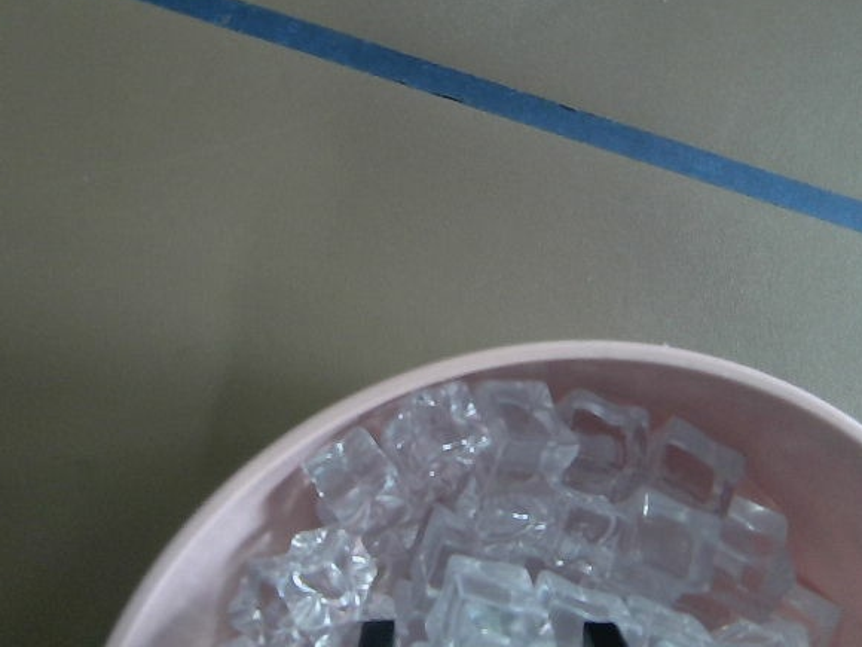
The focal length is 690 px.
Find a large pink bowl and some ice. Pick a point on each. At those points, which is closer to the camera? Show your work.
Large pink bowl: pixel (830, 472), depth ~ 15.8 cm
Ice: pixel (693, 469), depth ~ 18.6 cm
Compare the depths: 15.8 < 18.6
Answer: large pink bowl
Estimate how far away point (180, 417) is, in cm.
22.5
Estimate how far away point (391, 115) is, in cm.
22.7
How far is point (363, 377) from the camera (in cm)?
22.8
